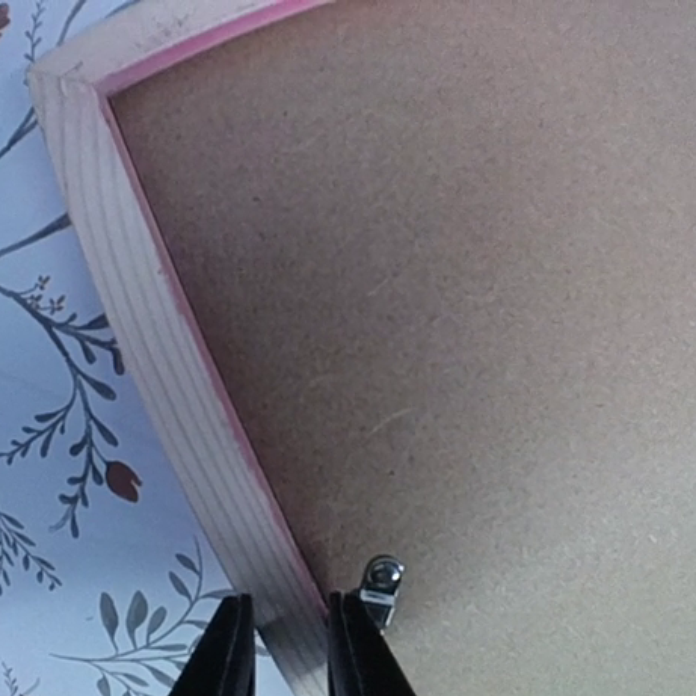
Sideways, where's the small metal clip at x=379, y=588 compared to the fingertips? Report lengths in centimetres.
2.0 centimetres right
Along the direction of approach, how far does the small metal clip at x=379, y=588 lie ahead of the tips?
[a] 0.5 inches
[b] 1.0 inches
[a]
